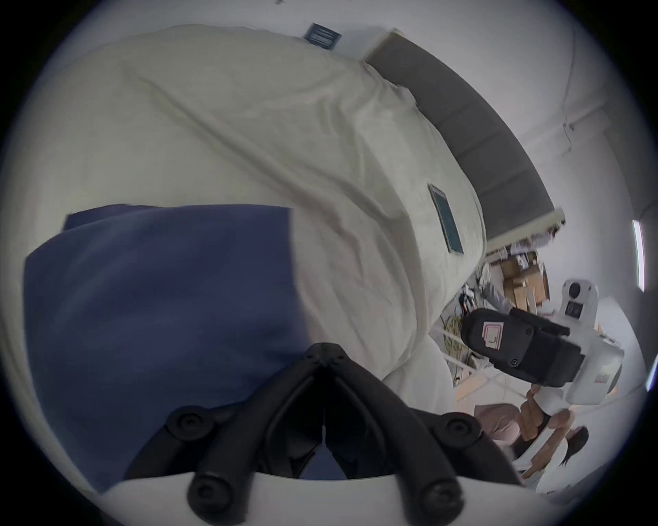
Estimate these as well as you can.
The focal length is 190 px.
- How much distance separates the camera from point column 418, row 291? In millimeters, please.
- 224 mm
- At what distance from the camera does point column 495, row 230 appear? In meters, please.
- 0.517 m
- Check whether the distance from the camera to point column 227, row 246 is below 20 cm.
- yep
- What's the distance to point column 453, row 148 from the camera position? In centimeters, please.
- 54.4 cm
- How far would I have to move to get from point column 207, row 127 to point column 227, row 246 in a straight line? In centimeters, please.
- 13.6 cm
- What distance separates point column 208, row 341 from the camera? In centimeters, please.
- 10.0 cm
